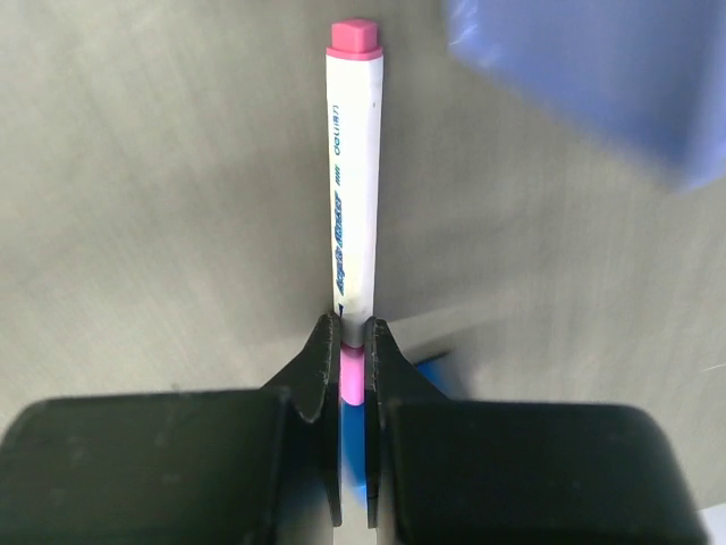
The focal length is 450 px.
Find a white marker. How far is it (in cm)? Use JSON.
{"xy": [354, 61], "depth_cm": 9.6}
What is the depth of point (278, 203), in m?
0.125
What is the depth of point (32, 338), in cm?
13.5
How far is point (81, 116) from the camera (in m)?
0.103
